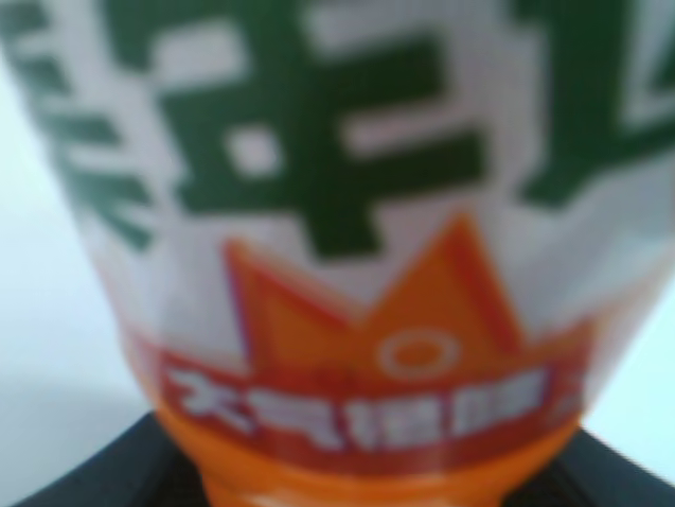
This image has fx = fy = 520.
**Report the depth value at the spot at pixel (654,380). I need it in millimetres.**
About 197 mm from the camera.

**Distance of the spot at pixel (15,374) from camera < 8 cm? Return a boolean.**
false

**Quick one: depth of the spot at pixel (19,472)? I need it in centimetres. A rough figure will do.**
17 cm, roughly.

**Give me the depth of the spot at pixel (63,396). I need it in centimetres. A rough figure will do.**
The camera is 19 cm from the spot at pixel (63,396).

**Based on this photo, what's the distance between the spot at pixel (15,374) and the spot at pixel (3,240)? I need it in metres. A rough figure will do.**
About 0.07 m apart.

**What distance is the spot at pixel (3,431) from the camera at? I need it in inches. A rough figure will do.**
That's 7 in.

